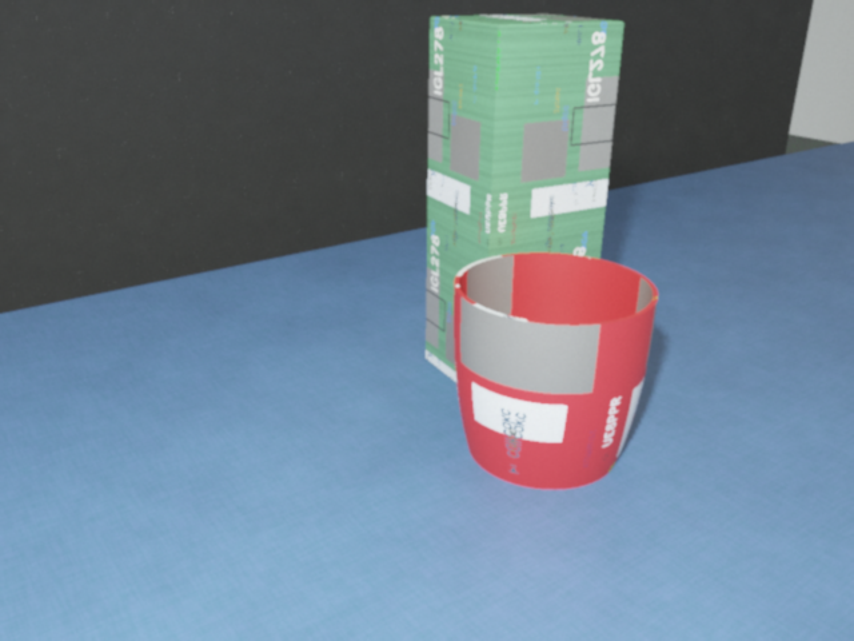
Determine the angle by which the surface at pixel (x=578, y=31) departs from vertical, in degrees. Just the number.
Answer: 1
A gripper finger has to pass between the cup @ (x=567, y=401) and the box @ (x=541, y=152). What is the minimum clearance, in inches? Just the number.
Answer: 0.2
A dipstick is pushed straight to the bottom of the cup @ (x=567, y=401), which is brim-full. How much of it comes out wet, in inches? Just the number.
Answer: 3.2
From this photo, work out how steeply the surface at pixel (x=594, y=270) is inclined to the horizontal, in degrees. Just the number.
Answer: 90
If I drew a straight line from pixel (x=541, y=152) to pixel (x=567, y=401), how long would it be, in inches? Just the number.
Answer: 5.0
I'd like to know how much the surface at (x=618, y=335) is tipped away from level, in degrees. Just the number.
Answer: 90
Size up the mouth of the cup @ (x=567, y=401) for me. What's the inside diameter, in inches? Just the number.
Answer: 3.3
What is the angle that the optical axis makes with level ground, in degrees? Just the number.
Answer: 23
